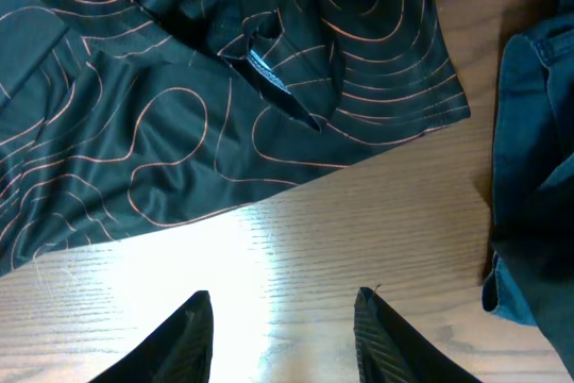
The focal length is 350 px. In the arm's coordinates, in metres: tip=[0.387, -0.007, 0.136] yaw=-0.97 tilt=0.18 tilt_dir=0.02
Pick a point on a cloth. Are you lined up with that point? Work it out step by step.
Cloth: at (559, 134)
Spot straight below the gripper: (260, 181)
Gap right in the picture ≈ 0.195 m
Gap up in the picture ≈ 0.035 m
Picture right, in the arm's axes = (cos(yaw), sin(yaw)) = (cos(-0.97), sin(-0.97)) = (0.565, -0.825)
Picture up, in the arm's axes = (-sin(yaw), cos(yaw)) = (0.825, 0.565)
Move = gap right × picture right + gap up × picture up = 0.195 × (0.565, -0.825) + 0.035 × (0.825, 0.565) = (0.139, -0.141) m
New position = tip + move = (0.387, -0.007) + (0.139, -0.141) = (0.526, -0.148) m
Length of the move = √(0.139² + (-0.141)²) = 0.198 m
Lined up (within 0.02 m)? 0.198 ≥ 0.02, so no
